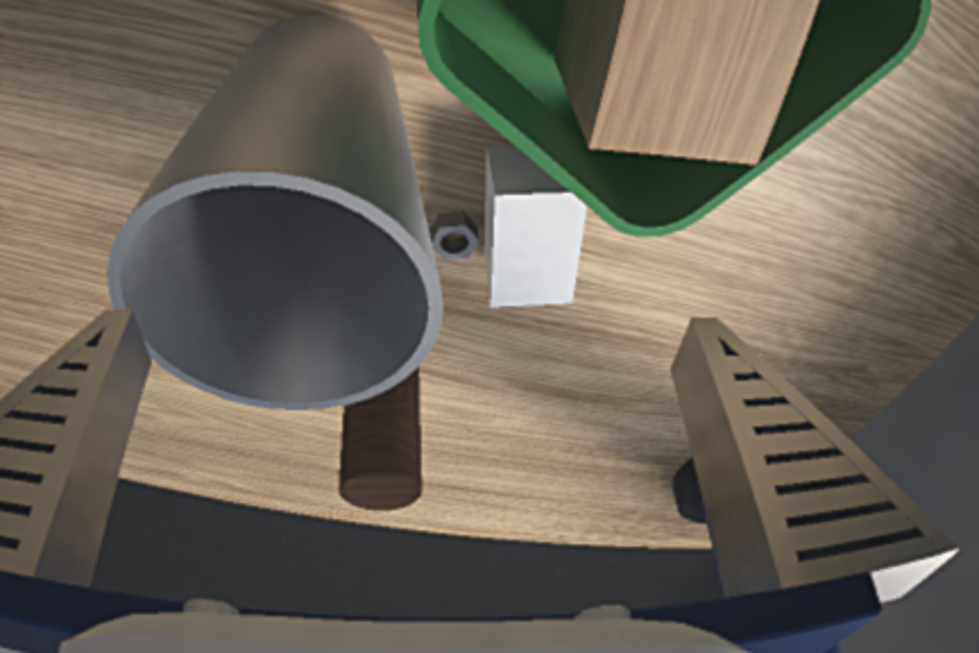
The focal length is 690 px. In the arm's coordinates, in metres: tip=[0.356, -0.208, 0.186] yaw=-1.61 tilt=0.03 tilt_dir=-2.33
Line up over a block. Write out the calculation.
Block: pixel (529, 232)
Going straight down, the gripper lands at: (406, 12)
Gap right in the image ≈ 0.041 m
Gap up in the image ≈ -0.064 m
Image right, in the arm's axes = (cos(yaw), sin(yaw)) = (cos(-1.61), sin(-1.61)) = (-0.039, -0.999)
Image up, in the arm's axes = (-sin(yaw), cos(yaw)) = (0.999, -0.039)
Move = gap right × image right + gap up × image up = 0.041 × (-0.039, -0.999) + (-0.064) × (0.999, -0.039) = (-0.066, -0.038) m
New position = tip + move = (0.356, -0.208) + (-0.066, -0.038) = (0.290, -0.246) m
Length of the move = √((-0.066)² + (-0.038)²) = 0.076 m
Lined up already (within 0.02 m)? 0.076 ≥ 0.02, so no
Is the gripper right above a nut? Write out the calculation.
Nut: pixel (454, 243)
Going straight down, the gripper lands at: (406, 12)
Gap right in the image ≈ 0.019 m
Gap up in the image ≈ -0.092 m
Image right, in the arm's axes = (cos(yaw), sin(yaw)) = (cos(-1.61), sin(-1.61)) = (-0.039, -0.999)
Image up, in the arm's axes = (-sin(yaw), cos(yaw)) = (0.999, -0.039)
Move = gap right × image right + gap up × image up = 0.019 × (-0.039, -0.999) + (-0.092) × (0.999, -0.039) = (-0.093, -0.015) m
New position = tip + move = (0.356, -0.208) + (-0.093, -0.015) = (0.263, -0.223) m
Length of the move = √((-0.093)² + (-0.015)²) = 0.094 m
Lined up (within 0.02 m)? 0.094 ≥ 0.02, so no
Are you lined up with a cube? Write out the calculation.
Cube: pixel (676, 37)
Going straight down, the gripper lands at: (406, 12)
Gap right in the image ≈ 0.064 m
Gap up in the image ≈ 0.019 m (measured parallel to the ground, though from here the point appears below the landing spot)
Image right, in the arm's axes = (cos(yaw), sin(yaw)) = (cos(-1.61), sin(-1.61)) = (-0.039, -0.999)
Image up, in the arm's axes = (-sin(yaw), cos(yaw)) = (0.999, -0.039)
Move = gap right × image right + gap up × image up = 0.064 × (-0.039, -0.999) + 0.019 × (0.999, -0.039) = (0.016, -0.065) m
New position = tip + move = (0.356, -0.208) + (0.016, -0.065) = (0.372, -0.273) m
Length of the move = √(0.016² + (-0.065)²) = 0.067 m
Lined up (within 0.02 m)? 0.067 ≥ 0.02, so no
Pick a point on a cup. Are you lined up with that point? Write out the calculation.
Cup: pixel (286, 255)
Going straight down, the gripper lands at: (406, 12)
Gap right in the image ≈ -0.035 m
Gap up in the image ≈ -0.053 m
Image right, in the arm's axes = (cos(yaw), sin(yaw)) = (cos(-1.61), sin(-1.61)) = (-0.039, -0.999)
Image up, in the arm's axes = (-sin(yaw), cos(yaw)) = (0.999, -0.039)
Move = gap right × image right + gap up × image up = -0.035 × (-0.039, -0.999) + (-0.053) × (0.999, -0.039) = (-0.052, 0.037) m
New position = tip + move = (0.356, -0.208) + (-0.052, 0.037) = (0.304, -0.171) m
Length of the move = √((-0.052)² + 0.037²) = 0.064 m
Lined up (within 0.02 m)? 0.064 ≥ 0.02, so no
